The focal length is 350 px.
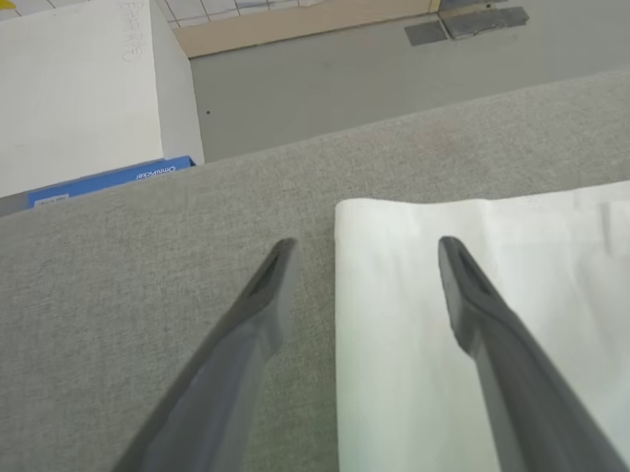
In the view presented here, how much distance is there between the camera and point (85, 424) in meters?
0.139

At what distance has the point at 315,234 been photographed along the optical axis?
0.155m

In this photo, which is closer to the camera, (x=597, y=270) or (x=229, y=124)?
(x=597, y=270)

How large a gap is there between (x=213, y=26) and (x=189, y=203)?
1.722ft

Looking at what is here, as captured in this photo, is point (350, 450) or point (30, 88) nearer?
point (350, 450)

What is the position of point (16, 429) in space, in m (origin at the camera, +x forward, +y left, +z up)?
(0.141, 0.112, -0.073)

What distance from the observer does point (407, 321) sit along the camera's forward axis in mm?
135

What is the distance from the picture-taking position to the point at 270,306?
0.087m

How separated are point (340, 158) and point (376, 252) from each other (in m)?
0.054

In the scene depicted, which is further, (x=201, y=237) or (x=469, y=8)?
(x=469, y=8)

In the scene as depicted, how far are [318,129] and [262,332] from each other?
0.528 meters

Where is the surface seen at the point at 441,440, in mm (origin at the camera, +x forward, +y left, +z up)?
(118, -43, -70)

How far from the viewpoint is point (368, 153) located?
173 millimetres

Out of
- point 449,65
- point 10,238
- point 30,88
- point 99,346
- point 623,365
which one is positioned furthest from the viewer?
point 449,65

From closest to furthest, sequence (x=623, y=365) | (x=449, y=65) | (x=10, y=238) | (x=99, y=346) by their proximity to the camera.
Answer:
1. (x=623, y=365)
2. (x=99, y=346)
3. (x=10, y=238)
4. (x=449, y=65)

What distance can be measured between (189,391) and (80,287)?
11.8cm

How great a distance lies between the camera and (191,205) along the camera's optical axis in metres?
0.169

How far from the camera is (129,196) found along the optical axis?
0.175 metres

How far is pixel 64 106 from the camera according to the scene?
44.8cm

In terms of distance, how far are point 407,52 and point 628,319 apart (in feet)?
1.937

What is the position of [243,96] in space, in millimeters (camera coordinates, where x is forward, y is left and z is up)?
(602, 119, 235)

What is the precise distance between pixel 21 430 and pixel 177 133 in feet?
1.345

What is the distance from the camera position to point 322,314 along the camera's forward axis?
0.469ft
